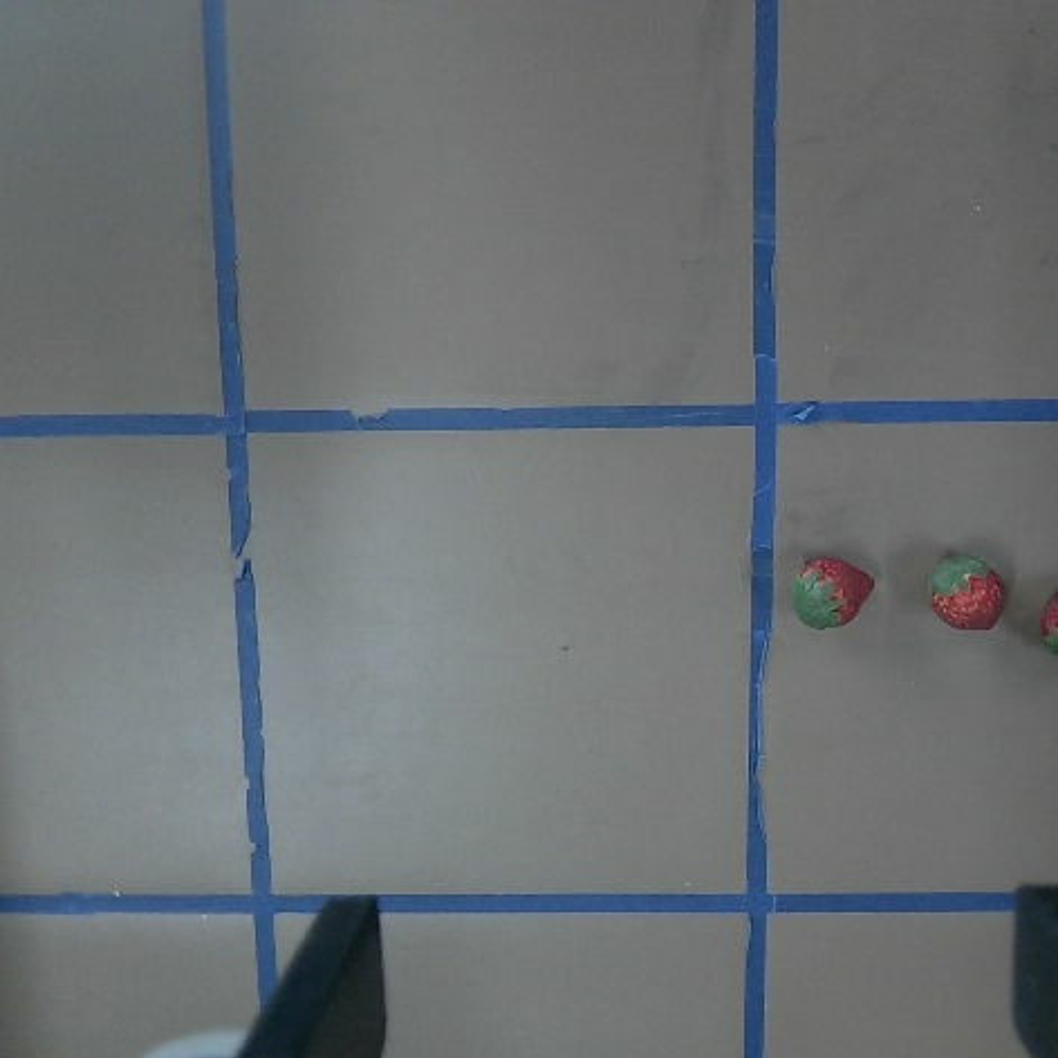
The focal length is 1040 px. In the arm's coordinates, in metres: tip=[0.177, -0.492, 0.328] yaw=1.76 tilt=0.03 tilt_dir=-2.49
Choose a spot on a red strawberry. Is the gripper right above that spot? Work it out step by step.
Red strawberry: at (964, 588)
Where the gripper would land: (655, 607)
Offset right in the image ~ 0.134 m
Offset up in the image ~ 0.010 m
Image right, in the arm's axes = (cos(yaw), sin(yaw)) = (cos(1.76), sin(1.76)) = (-0.188, 0.982)
Image up, in the arm's axes = (-sin(yaw), cos(yaw)) = (-0.982, -0.188)
Move = offset right * image right + offset up * image up = 0.134 * (-0.188, 0.982) + 0.010 * (-0.982, -0.188) = (-0.035, 0.130) m
New position = tip + move = (0.177, -0.492) + (-0.035, 0.130) = (0.142, -0.362) m
Length of the move = sqrt((-0.035)**2 + 0.130**2) = 0.135 m
Lined up (within 0.02 m)? 0.135 >= 0.02, so no
